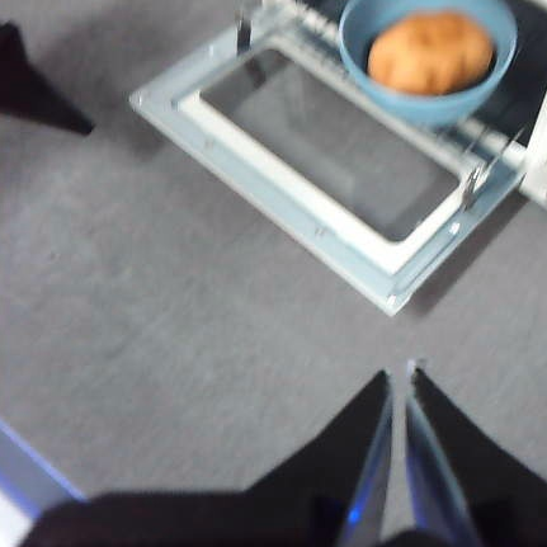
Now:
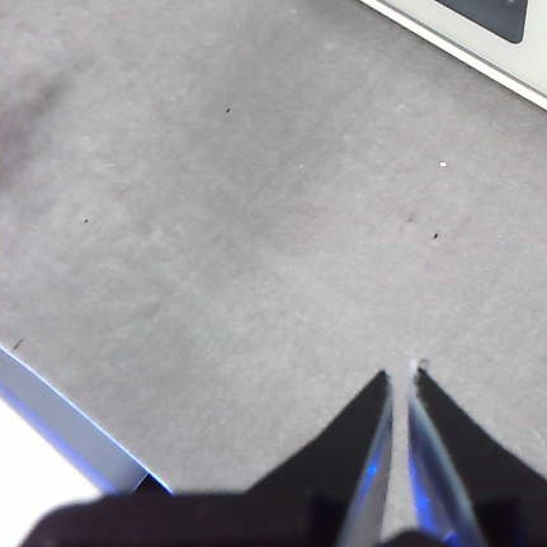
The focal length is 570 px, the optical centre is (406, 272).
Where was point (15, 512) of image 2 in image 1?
out of view
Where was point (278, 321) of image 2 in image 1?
[247, 370]
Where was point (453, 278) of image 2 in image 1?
[424, 336]
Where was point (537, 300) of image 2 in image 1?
[502, 361]
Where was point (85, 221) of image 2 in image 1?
[52, 256]
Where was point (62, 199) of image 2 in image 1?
[30, 232]
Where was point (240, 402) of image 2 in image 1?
[203, 452]
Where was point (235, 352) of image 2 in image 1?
[201, 399]
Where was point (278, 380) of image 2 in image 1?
[244, 429]
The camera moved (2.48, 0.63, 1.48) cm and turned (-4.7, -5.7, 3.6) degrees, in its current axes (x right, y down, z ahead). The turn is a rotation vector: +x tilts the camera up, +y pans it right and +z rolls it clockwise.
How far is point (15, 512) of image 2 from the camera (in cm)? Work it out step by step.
Same point in image 1: out of view, so can't triangulate
Depth ≈ 40.5 cm
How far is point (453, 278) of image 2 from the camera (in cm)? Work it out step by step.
Same point in image 1: (424, 336)
Lens distortion: small
With the camera's turn undone = (424, 336) rotated by (4.7, 5.7, -3.6) degrees = (483, 286)
Shift in x = 483 - 453 = 30 px
Pixels from centre = 483 - 406 = 77 px
Depth = (focal length * move right - pixels from centre * move ahead) / shift = (570 * 2.48 - 77 * 1.48) / 30 = (1413.6 - 113.96) / 30 = 1299.64 / 30 = 43.3 cm
